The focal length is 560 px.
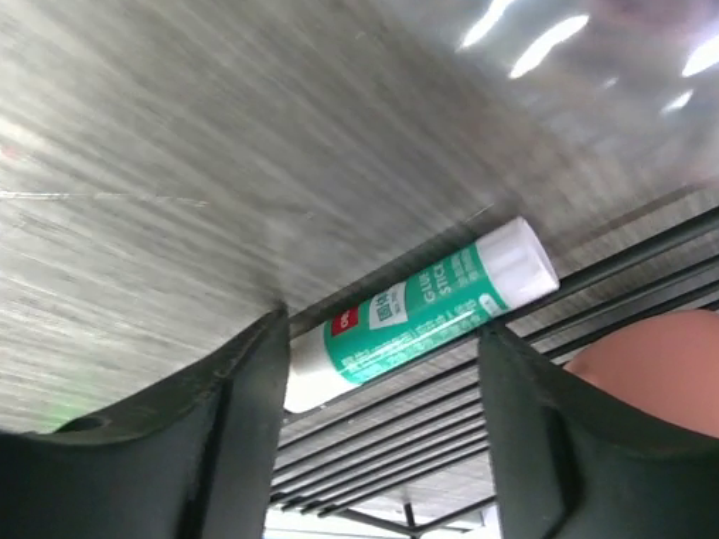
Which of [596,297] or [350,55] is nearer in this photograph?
[350,55]

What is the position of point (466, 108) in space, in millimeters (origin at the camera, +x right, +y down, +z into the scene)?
(22, -32, 110)

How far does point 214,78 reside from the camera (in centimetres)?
9.6

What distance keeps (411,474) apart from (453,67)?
0.707 feet

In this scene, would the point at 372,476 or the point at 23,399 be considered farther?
the point at 372,476

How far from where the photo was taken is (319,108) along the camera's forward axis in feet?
0.34

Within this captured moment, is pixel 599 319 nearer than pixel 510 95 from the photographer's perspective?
No

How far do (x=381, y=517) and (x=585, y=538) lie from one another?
0.28m

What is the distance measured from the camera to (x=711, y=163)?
13.1 centimetres

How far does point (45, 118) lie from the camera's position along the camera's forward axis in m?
0.10

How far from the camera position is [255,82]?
9.8 centimetres

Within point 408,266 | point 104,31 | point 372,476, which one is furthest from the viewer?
point 372,476

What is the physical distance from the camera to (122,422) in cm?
7.5

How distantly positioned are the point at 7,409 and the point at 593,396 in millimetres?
168

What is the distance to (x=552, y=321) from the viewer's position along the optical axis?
16.9 centimetres

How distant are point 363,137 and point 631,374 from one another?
0.10m

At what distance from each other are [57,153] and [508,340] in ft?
0.31

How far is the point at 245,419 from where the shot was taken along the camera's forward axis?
0.338 ft

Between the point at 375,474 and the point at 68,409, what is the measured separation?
0.14m

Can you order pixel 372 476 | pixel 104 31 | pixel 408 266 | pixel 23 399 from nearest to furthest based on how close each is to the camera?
1. pixel 104 31
2. pixel 408 266
3. pixel 23 399
4. pixel 372 476

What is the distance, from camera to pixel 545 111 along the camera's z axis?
11.3 cm

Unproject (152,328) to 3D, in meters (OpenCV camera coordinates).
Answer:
(-0.055, 0.016, 0.152)

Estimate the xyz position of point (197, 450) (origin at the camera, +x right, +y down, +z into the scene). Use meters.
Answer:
(-0.022, 0.025, 0.079)
